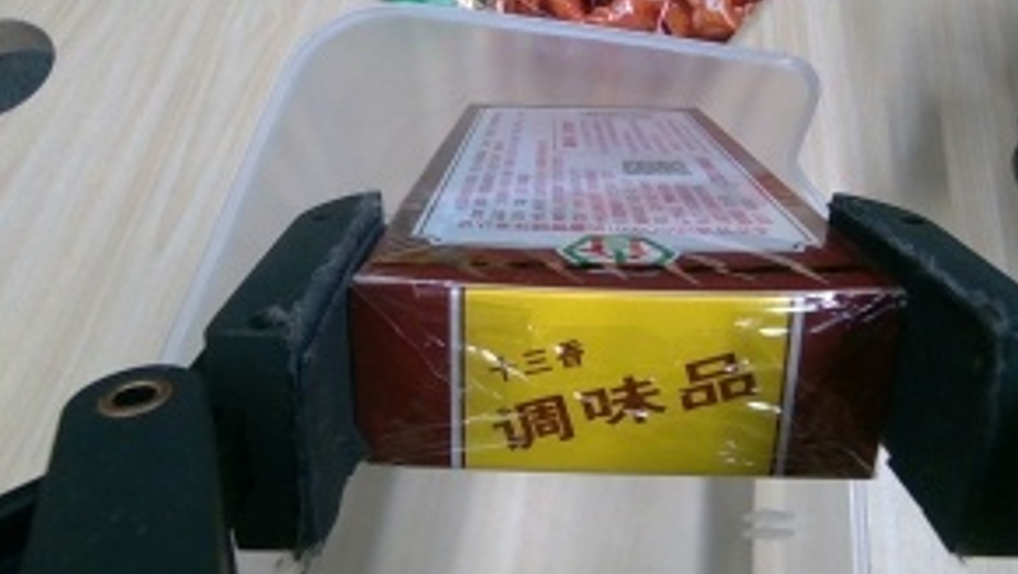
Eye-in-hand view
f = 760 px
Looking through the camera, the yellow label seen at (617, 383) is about 0.080 m away.
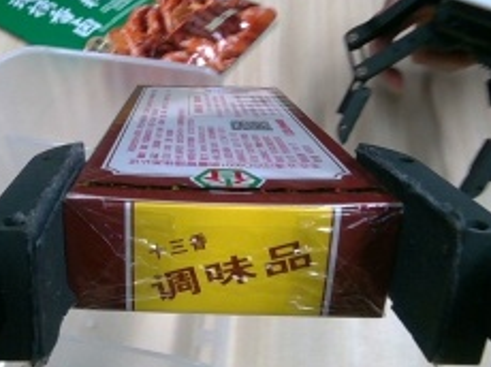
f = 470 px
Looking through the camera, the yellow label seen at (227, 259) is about 0.080 m away.
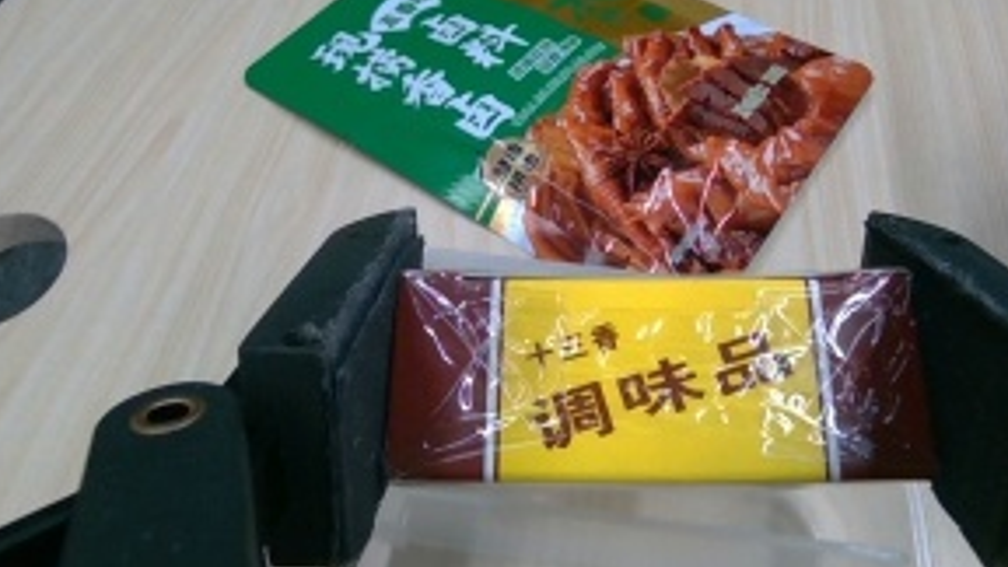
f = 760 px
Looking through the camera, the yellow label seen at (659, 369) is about 0.086 m away.
